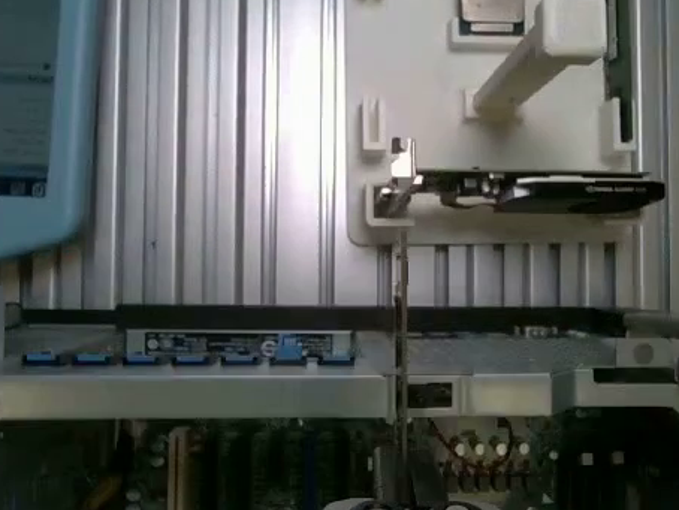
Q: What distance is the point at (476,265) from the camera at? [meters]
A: 0.404 meters
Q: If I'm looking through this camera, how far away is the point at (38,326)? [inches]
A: 15.1 inches
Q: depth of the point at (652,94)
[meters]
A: 0.410 meters
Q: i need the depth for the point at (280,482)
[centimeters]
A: 37.8 centimeters
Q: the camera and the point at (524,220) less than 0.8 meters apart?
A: yes
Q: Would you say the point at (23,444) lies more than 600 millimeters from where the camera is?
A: no
